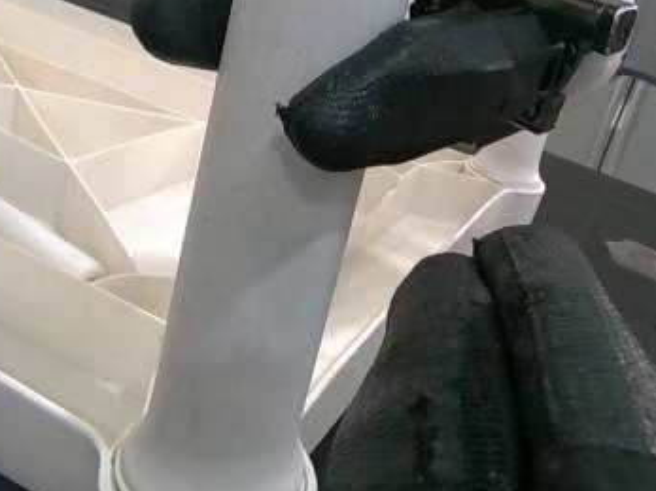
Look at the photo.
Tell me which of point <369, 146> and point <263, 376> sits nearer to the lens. Point <369, 146>.
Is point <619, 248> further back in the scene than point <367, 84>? Yes.
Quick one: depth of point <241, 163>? Roughly 162 millimetres.
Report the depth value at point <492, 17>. Roughly 156 millimetres.
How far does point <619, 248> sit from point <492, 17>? Roughly 405 millimetres.
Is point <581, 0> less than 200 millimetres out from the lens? Yes.
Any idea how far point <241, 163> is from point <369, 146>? Roughly 35 millimetres.
